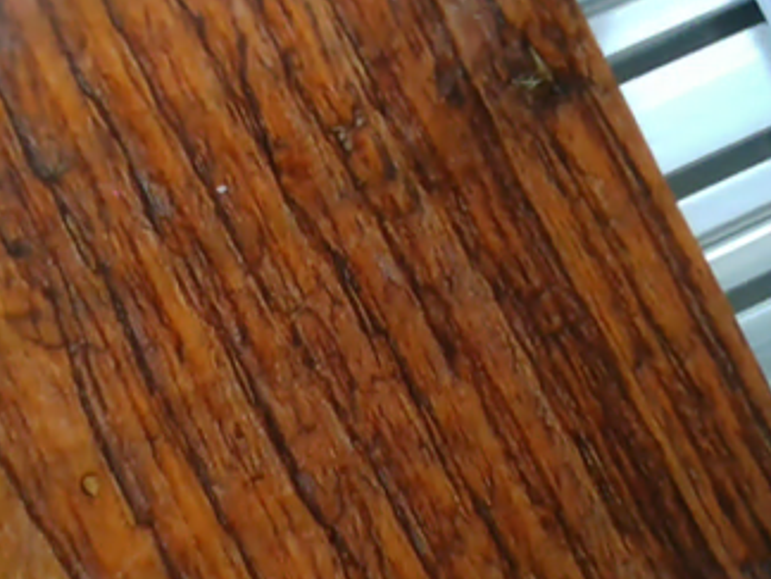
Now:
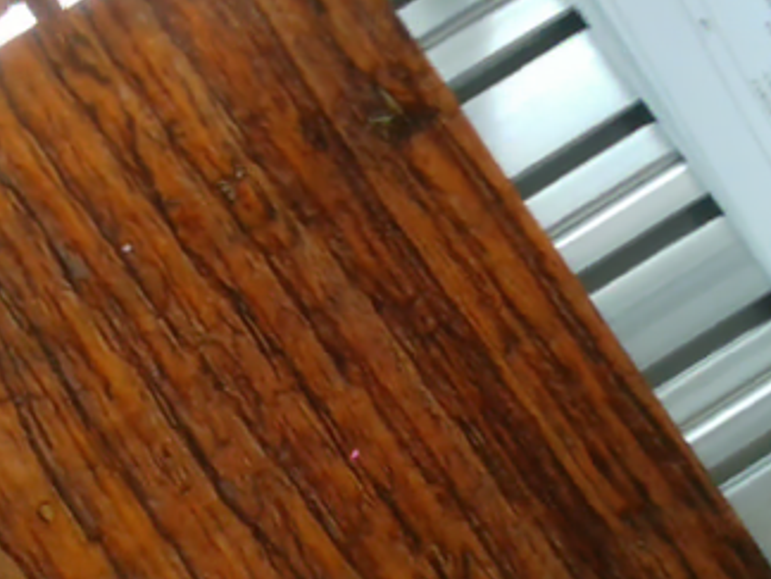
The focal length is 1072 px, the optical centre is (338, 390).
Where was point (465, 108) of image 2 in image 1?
[621, 86]
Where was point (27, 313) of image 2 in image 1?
[96, 248]
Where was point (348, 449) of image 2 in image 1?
[448, 453]
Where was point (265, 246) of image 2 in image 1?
[379, 209]
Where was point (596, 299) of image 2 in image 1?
[741, 320]
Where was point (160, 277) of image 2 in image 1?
[256, 228]
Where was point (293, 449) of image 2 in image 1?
[386, 446]
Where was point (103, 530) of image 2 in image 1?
[156, 514]
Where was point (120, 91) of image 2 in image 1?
[234, 6]
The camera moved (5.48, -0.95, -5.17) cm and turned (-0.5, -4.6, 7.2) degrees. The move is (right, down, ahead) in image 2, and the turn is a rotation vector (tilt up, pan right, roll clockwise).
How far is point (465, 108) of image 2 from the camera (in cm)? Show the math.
Same point in image 1: (621, 86)
Lens distortion: small
With the camera's turn undone = (621, 86) rotated by (0.5, 4.6, -7.2) degrees = (673, 29)
Disparity in x = 673 - 465 = 208 px
Pixels from centre = 673 - 338 = 335 px
Depth = (focal length * move right - pixels from centre * move ahead) / disparity = (1072 * 5.48 - 335 * (-5.17)) / 208 = (5874.56 - (-1731.95)) / 208 = 7606.51 / 208 = 36.6 cm
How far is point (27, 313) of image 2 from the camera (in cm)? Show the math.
Same point in image 1: (96, 248)
Lens distortion: small
With the camera's turn undone = (96, 248) rotated by (0.5, 4.6, -7.2) degrees = (168, 266)
Disparity in x = 168 - 27 = 141 px
Pixels from centre = 168 - 338 = -170 px
Depth = (focal length * move right - pixels from centre * move ahead) / disparity = (1072 * 5.48 - (-170) * (-5.17)) / 141 = (5874.56 - 878.9) / 141 = 4995.66 / 141 = 35.4 cm
